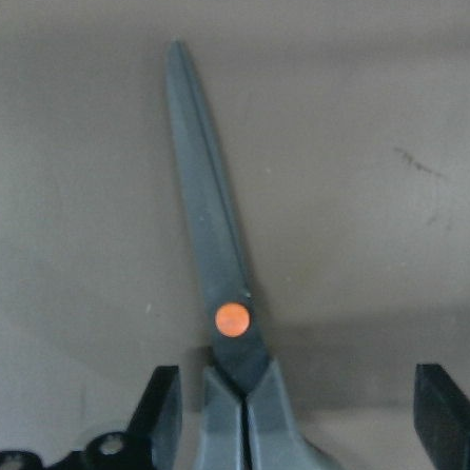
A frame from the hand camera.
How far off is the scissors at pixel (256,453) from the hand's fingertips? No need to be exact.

2 centimetres.

